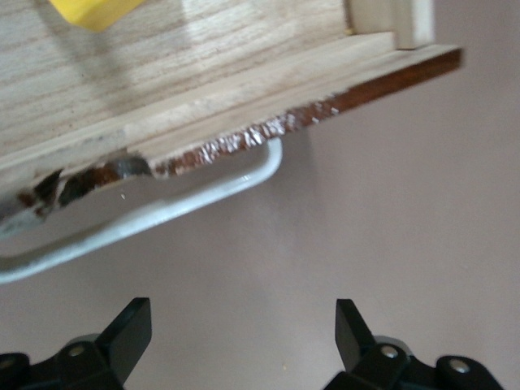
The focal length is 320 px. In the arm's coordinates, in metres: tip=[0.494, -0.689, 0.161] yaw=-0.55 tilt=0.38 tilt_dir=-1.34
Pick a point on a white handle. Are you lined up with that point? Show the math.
White handle: at (22, 266)
Where the gripper would land: (206, 204)
Offset right in the picture ≈ -0.107 m
Offset up in the picture ≈ 0.028 m (as if seen from straight overhead; perspective puts the point's pixel below the landing spot)
Picture right, in the arm's axes = (cos(yaw), sin(yaw)) = (cos(-0.55), sin(-0.55)) = (0.853, -0.523)
Picture up, in the arm's axes = (-sin(yaw), cos(yaw)) = (0.523, 0.853)
Move = offset right · picture right + offset up · picture up = -0.107 · (0.853, -0.523) + 0.028 · (0.523, 0.853) = (-0.077, 0.080) m
Target = tip + move = (0.494, -0.689) + (-0.077, 0.080) = (0.417, -0.609) m
Length of the move = √((-0.077)² + 0.080²) = 0.111 m
Lined up (within 0.02 m)? 0.111 ≥ 0.02, so no
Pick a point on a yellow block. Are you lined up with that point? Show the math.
Yellow block: at (94, 15)
Where the gripper would land: (206, 204)
Offset right in the picture ≈ -0.057 m
Offset up in the picture ≈ 0.149 m
Picture right, in the arm's axes = (cos(yaw), sin(yaw)) = (cos(-0.55), sin(-0.55)) = (0.853, -0.523)
Picture up, in the arm's axes = (-sin(yaw), cos(yaw)) = (0.523, 0.853)
Move = offset right · picture right + offset up · picture up = -0.057 · (0.853, -0.523) + 0.149 · (0.523, 0.853) = (0.029, 0.157) m
Target = tip + move = (0.494, -0.689) + (0.029, 0.157) = (0.523, -0.532) m
Length of the move = √(0.029² + 0.157²) = 0.160 m
Lined up (within 0.02 m)? 0.160 ≥ 0.02, so no
